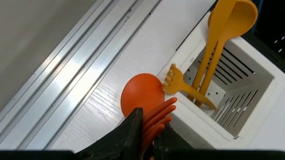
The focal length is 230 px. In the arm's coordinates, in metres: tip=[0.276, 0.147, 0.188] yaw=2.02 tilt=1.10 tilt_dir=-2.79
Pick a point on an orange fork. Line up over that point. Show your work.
Orange fork: pixel (160, 113)
Spot straight below the gripper: (148, 115)
Offset right in the picture ≈ 0.005 m
Offset up in the picture ≈ -0.001 m
Picture right, in the arm's axes = (cos(yaw), sin(yaw)) = (cos(2.02), sin(2.02)) = (-0.434, 0.901)
Picture up, in the arm's axes = (-sin(yaw), cos(yaw)) = (-0.901, -0.434)
Move = offset right * picture right + offset up * picture up = 0.005 * (-0.434, 0.901) + (-0.001) * (-0.901, -0.434) = (-0.001, 0.005) m
Target = tip + move = (0.276, 0.147) + (-0.001, 0.005) = (0.275, 0.152) m
Length of the move = sqrt((-0.001)^2 + 0.005^2) = 0.005 m
Lined up before moving (within 0.02 m)? 0.005 < 0.02, so yes
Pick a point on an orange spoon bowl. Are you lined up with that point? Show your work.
Orange spoon bowl: pixel (140, 93)
Spot straight below the gripper: (148, 115)
Offset right in the picture ≈ -0.003 m
Offset up in the picture ≈ 0.018 m
Picture right, in the arm's axes = (cos(yaw), sin(yaw)) = (cos(2.02), sin(2.02)) = (-0.434, 0.901)
Picture up, in the arm's axes = (-sin(yaw), cos(yaw)) = (-0.901, -0.434)
Move = offset right * picture right + offset up * picture up = -0.003 * (-0.434, 0.901) + 0.018 * (-0.901, -0.434) = (-0.015, -0.011) m
Target = tip + move = (0.276, 0.147) + (-0.015, -0.011) = (0.261, 0.136) m
Length of the move = sqrt((-0.015)^2 + (-0.011)^2) = 0.019 m
Lined up (within 0.02 m)? 0.019 < 0.02, so yes
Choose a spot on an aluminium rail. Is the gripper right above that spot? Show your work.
Aluminium rail: pixel (77, 76)
Spot straight below the gripper: (148, 115)
Offset right in the picture ≈ -0.078 m
Offset up in the picture ≈ 0.071 m
Picture right, in the arm's axes = (cos(yaw), sin(yaw)) = (cos(2.02), sin(2.02)) = (-0.434, 0.901)
Picture up, in the arm's axes = (-sin(yaw), cos(yaw)) = (-0.901, -0.434)
Move = offset right * picture right + offset up * picture up = -0.078 * (-0.434, 0.901) + 0.071 * (-0.901, -0.434) = (-0.030, -0.101) m
Target = tip + move = (0.276, 0.147) + (-0.030, -0.101) = (0.246, 0.046) m
Length of the move = sqrt((-0.030)^2 + (-0.101)^2) = 0.105 m
Lined up (within 0.02 m)? 0.105 >= 0.02, so no
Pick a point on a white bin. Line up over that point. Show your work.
White bin: pixel (221, 131)
Spot straight below the gripper: (148, 115)
Offset right in the picture ≈ 0.073 m
Offset up in the picture ≈ -0.008 m
Picture right, in the arm's axes = (cos(yaw), sin(yaw)) = (cos(2.02), sin(2.02)) = (-0.434, 0.901)
Picture up, in the arm's axes = (-sin(yaw), cos(yaw)) = (-0.901, -0.434)
Move = offset right * picture right + offset up * picture up = 0.073 * (-0.434, 0.901) + (-0.008) * (-0.901, -0.434) = (-0.024, 0.069) m
Target = tip + move = (0.276, 0.147) + (-0.024, 0.069) = (0.252, 0.216) m
Length of the move = sqrt((-0.024)^2 + 0.069^2) = 0.073 m
Lined up before moving (within 0.02 m)? 0.073 >= 0.02, so no
